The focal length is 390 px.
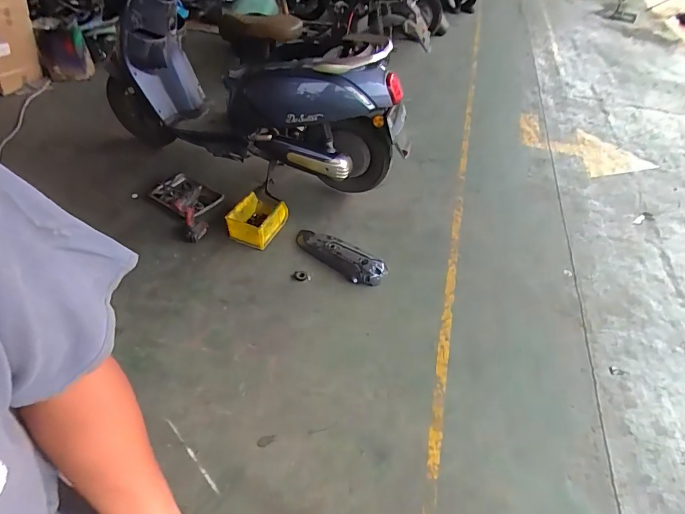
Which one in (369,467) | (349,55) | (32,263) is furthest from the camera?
(349,55)

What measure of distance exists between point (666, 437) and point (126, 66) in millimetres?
2801

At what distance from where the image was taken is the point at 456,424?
1442 mm

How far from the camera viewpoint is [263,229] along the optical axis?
1901 millimetres

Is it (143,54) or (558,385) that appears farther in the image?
(143,54)

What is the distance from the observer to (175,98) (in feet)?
6.915

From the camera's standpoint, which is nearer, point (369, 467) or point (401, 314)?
point (369, 467)

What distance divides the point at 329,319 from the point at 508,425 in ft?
2.552

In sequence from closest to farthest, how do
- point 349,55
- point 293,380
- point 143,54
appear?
point 293,380 < point 349,55 < point 143,54

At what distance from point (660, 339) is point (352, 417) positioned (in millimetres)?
1350

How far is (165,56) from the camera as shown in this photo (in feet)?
6.589

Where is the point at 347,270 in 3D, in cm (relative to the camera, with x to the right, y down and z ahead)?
(2.5, 6.4, 181.8)

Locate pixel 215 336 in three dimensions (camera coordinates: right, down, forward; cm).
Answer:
(-51.1, 32.0, 157.0)

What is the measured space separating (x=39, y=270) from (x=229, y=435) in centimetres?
121.6

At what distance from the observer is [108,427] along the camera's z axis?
37.3cm

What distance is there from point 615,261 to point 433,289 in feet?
3.070

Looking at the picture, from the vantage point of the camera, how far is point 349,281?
71.27 inches

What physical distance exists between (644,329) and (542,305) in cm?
41.6

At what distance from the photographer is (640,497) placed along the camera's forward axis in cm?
124.4

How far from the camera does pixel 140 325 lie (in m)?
1.590

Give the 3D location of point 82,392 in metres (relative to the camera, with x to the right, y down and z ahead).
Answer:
(-0.239, 0.124, 0.358)

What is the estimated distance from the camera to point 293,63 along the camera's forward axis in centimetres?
165.9
